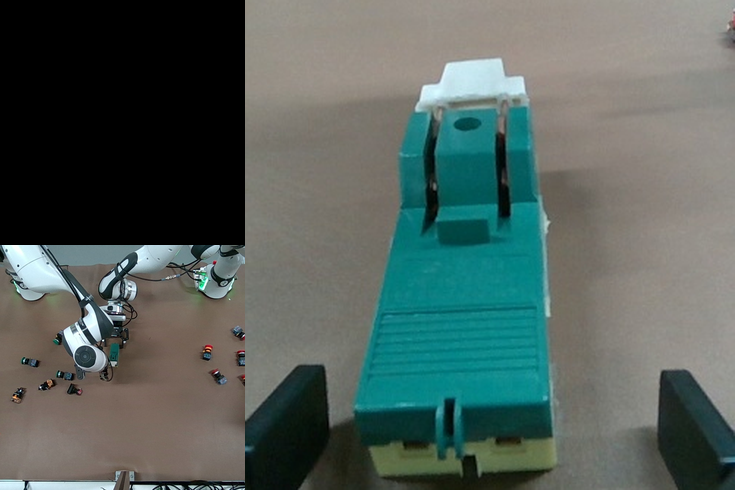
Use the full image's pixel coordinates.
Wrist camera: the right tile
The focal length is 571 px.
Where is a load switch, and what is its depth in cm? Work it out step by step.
Position in the image: (468, 297)
Edges: (384, 270), (546, 265)
Size in the image = sqrt((546 - 384)^2 + (270 - 265)^2) = 162 px
Actual size: about 4.3 cm
Distance = focal length * actual size / size in the image = 571 * 4.3 / 162 = 15.2 cm
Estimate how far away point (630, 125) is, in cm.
27.0
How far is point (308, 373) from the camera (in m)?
0.14
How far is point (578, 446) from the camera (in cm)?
14.2
